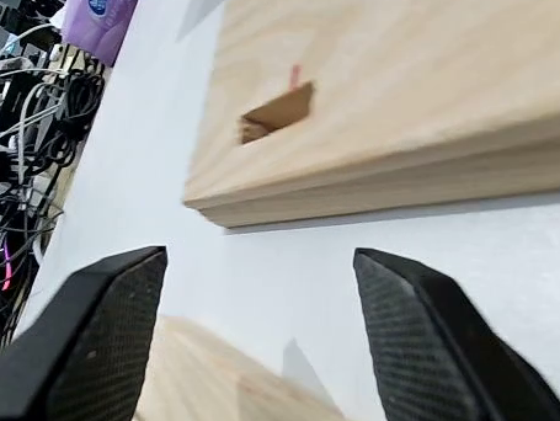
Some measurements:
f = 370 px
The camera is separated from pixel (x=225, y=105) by 0.164 metres.
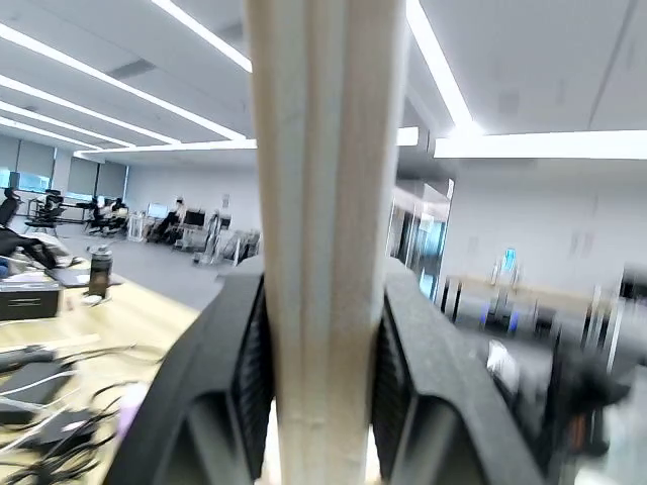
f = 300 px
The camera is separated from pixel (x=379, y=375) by 0.067 metres.
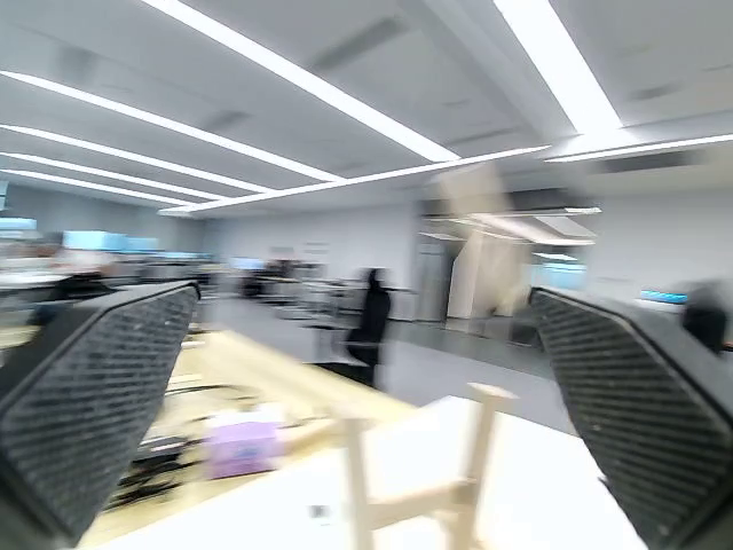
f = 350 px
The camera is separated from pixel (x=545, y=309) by 0.084 metres.
